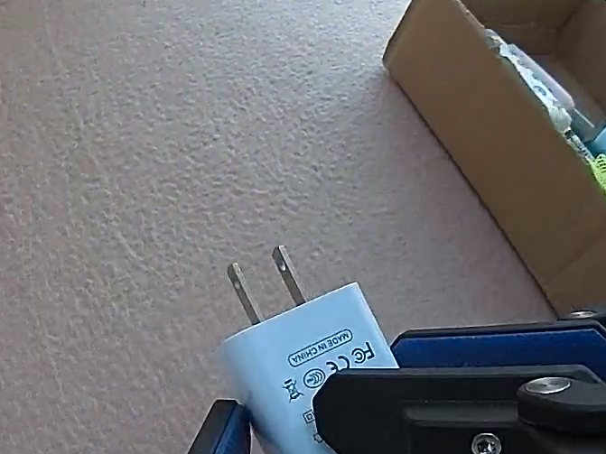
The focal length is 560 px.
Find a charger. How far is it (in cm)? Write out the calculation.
Pixel: (286, 356)
Opposite edges: (249, 410), (386, 343)
Apparent size = sqrt((386 - 249)^2 + (410 - 343)^2) = 153 px
Actual size ≈ 3.4 cm
Depth = focal length * actual size / apparent size = 560 * 3.4 / 153 = 12.4 cm
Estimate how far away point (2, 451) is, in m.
0.141
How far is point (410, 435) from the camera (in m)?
0.092
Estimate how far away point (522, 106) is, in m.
0.223
